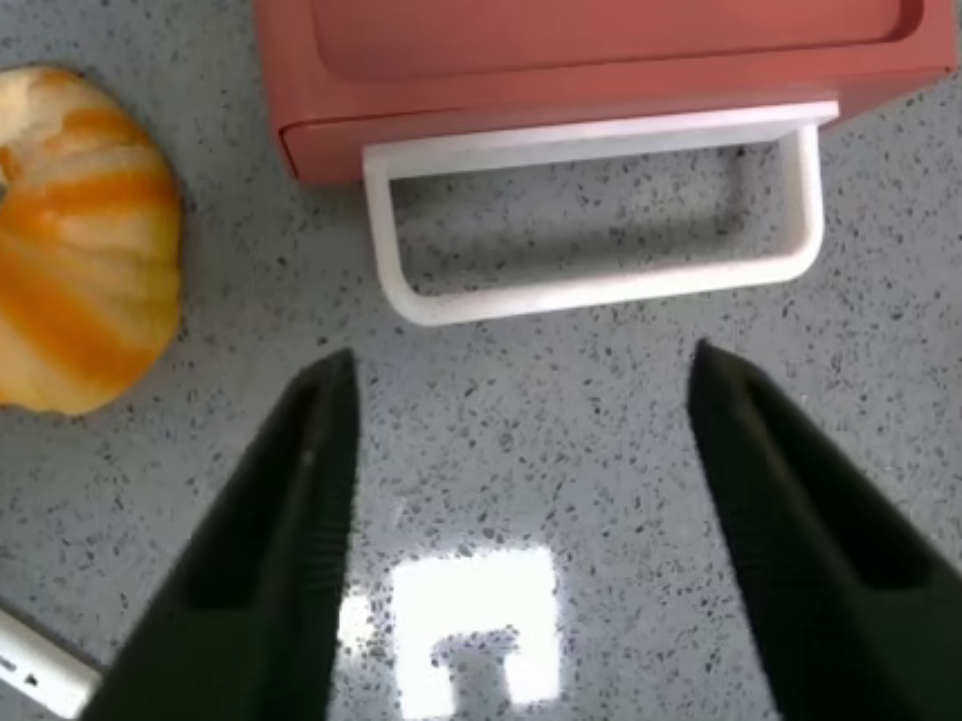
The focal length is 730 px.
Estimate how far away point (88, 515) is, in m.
0.26
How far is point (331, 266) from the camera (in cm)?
26.1
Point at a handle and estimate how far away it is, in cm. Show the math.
Position in the image: (700, 131)
Edge pixels: (373, 238), (820, 191)
Size in pixels = sqrt((820 - 373)^2 + (238 - 191)^2) = 449 px
Real size ≈ 14.8 cm
Distance from the camera = focal length * real size / size in pixels = 730 * 14.8 / 449 = 24.1 cm
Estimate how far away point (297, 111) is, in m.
0.18
